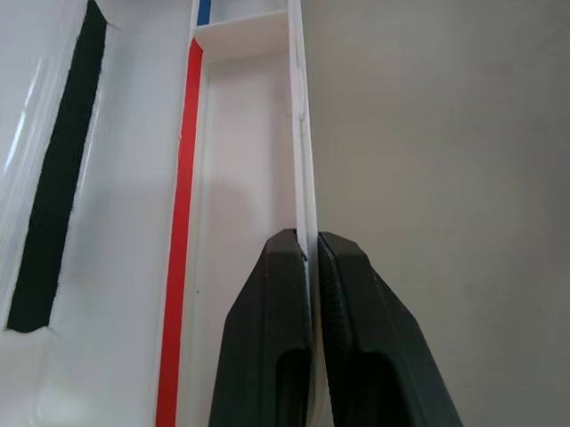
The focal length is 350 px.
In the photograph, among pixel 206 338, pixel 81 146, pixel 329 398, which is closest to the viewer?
pixel 329 398

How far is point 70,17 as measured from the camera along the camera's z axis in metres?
0.13

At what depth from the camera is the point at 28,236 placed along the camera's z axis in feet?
0.33

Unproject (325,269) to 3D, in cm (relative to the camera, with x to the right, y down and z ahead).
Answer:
(0.9, 1.2, 7.7)

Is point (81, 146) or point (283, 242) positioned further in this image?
point (81, 146)

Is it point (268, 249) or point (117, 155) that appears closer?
point (268, 249)

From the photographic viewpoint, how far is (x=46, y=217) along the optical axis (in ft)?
0.35

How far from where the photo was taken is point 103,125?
0.420ft

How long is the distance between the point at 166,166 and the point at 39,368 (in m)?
0.07

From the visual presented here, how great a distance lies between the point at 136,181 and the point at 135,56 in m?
0.05

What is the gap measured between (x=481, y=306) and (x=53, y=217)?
13.0 centimetres

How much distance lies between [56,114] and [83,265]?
0.05 m

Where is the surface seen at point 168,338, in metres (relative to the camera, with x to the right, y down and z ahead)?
(-0.032, 0.034, 0.096)

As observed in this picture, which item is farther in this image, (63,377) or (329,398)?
(63,377)

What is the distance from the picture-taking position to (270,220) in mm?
111

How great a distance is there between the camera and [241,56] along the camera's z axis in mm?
131

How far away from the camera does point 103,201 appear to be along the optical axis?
120mm

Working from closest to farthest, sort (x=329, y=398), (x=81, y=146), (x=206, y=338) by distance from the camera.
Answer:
1. (x=329, y=398)
2. (x=206, y=338)
3. (x=81, y=146)

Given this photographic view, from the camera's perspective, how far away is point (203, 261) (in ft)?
0.36

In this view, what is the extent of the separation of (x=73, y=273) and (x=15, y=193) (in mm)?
29

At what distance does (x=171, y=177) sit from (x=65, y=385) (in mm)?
70

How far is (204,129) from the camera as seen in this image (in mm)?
130

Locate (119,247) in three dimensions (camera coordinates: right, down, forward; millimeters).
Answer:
(-54, 11, 116)
